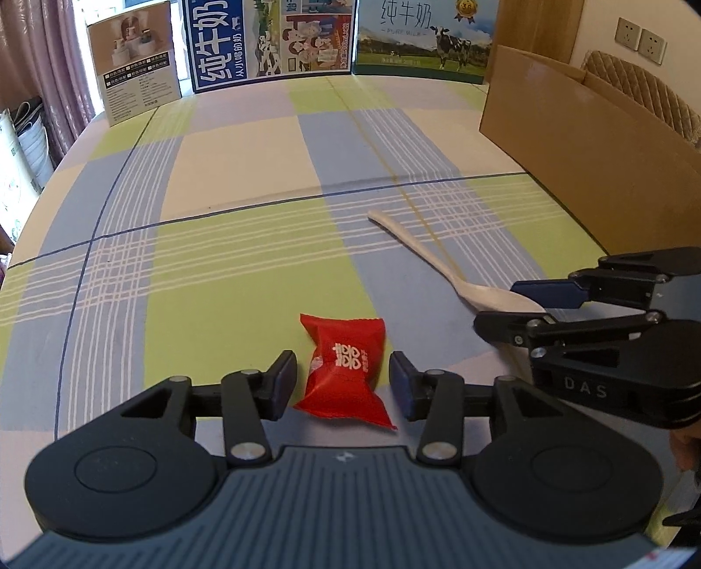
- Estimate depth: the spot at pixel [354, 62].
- 49.3 centimetres
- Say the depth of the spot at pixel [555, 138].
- 27.0 centimetres
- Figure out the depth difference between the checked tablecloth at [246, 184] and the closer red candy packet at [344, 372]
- 14.3 centimetres
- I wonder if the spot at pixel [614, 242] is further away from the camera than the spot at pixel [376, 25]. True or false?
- false
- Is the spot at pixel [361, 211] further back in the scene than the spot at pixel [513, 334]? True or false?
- true
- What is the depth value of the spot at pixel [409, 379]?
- 11.1 centimetres
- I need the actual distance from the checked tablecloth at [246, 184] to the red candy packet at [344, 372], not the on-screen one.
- 21.2 centimetres
